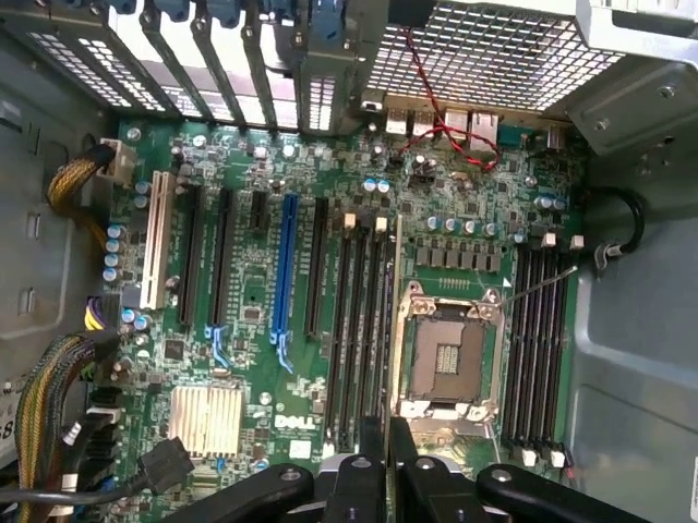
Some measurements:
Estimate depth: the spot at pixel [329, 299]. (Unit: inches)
Approx. 11.4 in

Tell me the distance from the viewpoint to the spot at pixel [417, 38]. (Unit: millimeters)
Approx. 186 mm

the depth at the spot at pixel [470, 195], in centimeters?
Approx. 30.0 cm

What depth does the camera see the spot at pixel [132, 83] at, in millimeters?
Approx. 230 mm

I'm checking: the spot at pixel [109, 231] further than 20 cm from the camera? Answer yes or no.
Yes

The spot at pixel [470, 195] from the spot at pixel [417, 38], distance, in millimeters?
Approx. 136 mm

